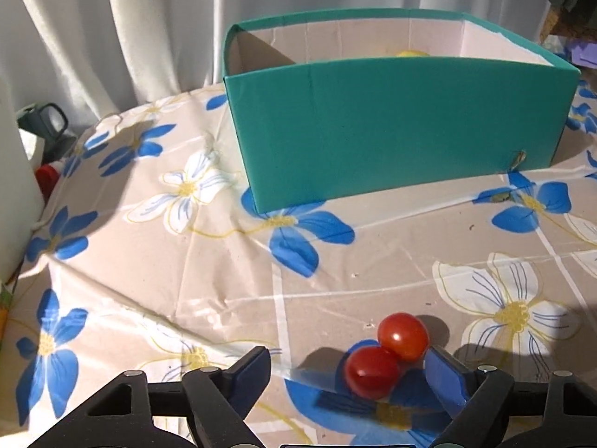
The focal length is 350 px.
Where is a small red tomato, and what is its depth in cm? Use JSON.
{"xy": [372, 368], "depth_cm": 15.8}
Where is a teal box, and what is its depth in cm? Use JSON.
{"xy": [334, 115], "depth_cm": 20.6}
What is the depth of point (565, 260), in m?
0.22
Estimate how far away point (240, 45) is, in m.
0.31
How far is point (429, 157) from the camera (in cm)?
25.4
